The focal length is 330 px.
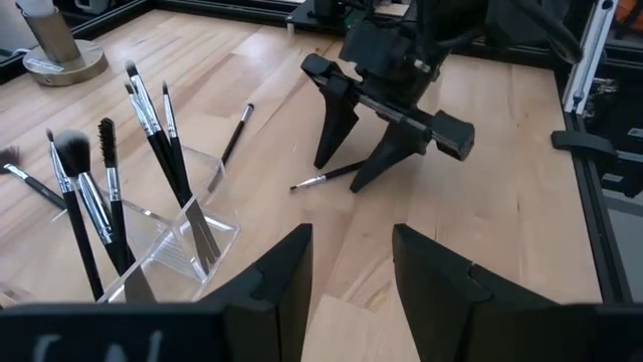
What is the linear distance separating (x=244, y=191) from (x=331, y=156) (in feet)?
0.307

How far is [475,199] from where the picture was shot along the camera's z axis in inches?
12.06

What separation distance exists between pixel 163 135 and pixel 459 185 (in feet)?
0.871

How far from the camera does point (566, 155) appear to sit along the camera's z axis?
1.144 feet

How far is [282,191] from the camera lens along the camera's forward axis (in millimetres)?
314

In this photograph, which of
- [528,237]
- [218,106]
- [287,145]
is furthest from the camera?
[218,106]

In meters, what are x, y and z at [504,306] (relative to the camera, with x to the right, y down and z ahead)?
(0.032, 0.022, 0.057)

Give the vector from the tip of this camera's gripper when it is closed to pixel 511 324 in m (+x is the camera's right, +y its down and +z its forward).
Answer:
(0.019, 0.002, -0.060)

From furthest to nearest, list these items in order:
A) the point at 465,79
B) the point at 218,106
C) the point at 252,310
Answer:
the point at 465,79, the point at 218,106, the point at 252,310

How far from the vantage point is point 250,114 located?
1.311ft

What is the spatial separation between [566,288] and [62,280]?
1.278 ft

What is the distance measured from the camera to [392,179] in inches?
12.75

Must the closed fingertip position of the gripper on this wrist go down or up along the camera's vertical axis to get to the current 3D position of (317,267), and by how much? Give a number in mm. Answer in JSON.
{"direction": "down", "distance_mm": 48}

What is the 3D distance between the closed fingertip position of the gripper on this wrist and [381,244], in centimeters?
17.0

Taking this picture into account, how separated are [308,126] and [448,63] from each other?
256 millimetres

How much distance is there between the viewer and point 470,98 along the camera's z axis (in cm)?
42.3

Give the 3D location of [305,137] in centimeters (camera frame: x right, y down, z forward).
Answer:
(-2.0, -5.3, 36.8)

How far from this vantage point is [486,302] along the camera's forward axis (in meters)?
0.059

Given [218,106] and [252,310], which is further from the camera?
[218,106]

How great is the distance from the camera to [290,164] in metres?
0.339

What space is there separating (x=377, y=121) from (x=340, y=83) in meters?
0.090

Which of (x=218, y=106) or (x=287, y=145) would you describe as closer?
(x=287, y=145)

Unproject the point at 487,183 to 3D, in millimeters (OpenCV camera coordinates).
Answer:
(162, 0, 321)

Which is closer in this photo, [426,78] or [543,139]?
[426,78]

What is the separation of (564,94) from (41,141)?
25.12 inches

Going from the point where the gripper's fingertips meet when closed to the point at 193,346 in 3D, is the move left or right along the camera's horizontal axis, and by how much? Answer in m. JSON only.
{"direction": "left", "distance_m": 0.024}

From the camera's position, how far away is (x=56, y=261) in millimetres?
263
